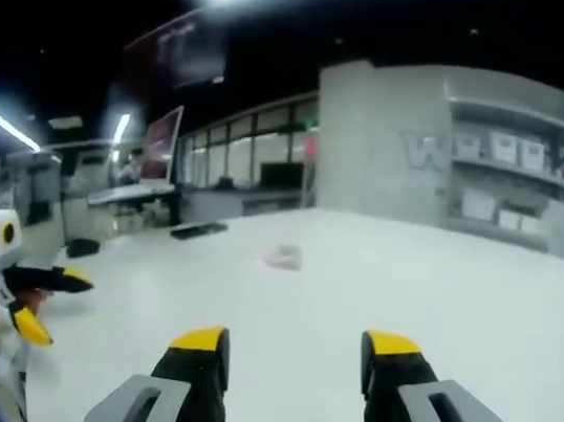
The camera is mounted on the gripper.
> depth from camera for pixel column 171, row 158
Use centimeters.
56.6
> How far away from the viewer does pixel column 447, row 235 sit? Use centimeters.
71.3
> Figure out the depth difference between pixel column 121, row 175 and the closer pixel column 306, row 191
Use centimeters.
62.0
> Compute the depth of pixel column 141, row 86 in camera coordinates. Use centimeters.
58.4
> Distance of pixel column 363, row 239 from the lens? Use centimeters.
60.6
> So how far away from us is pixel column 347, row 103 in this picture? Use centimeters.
255.8
